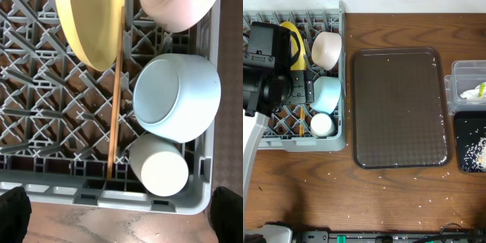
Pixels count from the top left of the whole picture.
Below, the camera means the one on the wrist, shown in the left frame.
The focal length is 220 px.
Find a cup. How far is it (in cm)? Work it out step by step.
Location: (158, 171)
Endpoints: (138, 179), (177, 149)
Span in the image = sqrt((177 - 138)**2 + (179 - 149)**2) = 49 px
Actual span ~ 5.9 cm
Depth = focal length * actual span / span in the image = 220 * 5.9 / 49 = 26.5 cm
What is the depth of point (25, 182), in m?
0.318
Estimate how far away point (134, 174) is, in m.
0.352
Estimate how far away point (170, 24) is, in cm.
29.4
